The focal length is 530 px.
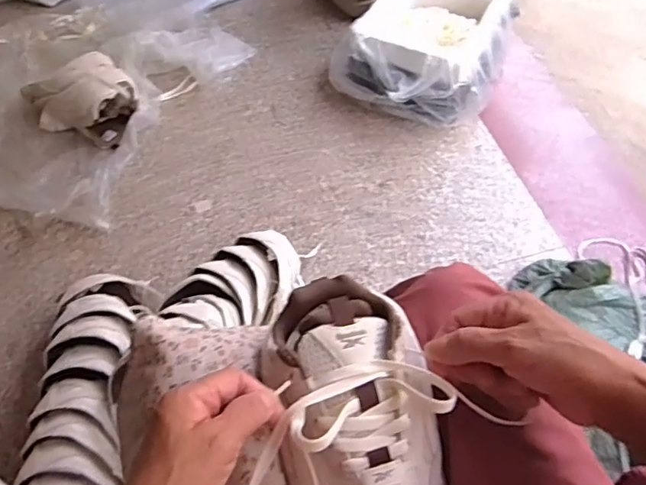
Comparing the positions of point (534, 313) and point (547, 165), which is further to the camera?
point (547, 165)

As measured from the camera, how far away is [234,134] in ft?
3.744

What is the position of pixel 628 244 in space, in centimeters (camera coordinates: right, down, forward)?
(55.5, -0.1, 97.7)

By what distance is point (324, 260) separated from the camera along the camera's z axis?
96.2 cm

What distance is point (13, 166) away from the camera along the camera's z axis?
3.544 ft

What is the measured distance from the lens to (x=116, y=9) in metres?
1.324

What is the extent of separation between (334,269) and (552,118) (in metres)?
0.621

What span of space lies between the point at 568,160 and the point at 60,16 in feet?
4.163

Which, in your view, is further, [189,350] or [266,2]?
[266,2]

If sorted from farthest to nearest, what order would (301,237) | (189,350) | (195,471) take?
1. (301,237)
2. (189,350)
3. (195,471)

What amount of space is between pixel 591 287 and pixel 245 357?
68.4 cm

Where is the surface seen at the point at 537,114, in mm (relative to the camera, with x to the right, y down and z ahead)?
(478, -290, 1171)

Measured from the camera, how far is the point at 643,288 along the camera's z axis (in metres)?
0.921

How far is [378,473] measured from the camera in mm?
355

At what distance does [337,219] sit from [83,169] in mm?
549

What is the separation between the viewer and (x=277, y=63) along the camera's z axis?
4.146 ft

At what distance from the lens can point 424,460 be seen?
0.372 metres

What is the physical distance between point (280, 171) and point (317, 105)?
205 millimetres

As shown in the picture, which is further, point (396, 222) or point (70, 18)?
point (70, 18)

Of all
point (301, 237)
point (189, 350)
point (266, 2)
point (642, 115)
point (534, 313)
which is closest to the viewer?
point (534, 313)

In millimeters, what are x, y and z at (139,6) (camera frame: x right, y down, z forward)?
(-482, -622, 1334)

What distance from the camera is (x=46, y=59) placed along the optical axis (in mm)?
1255

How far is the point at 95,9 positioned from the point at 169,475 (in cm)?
136.6
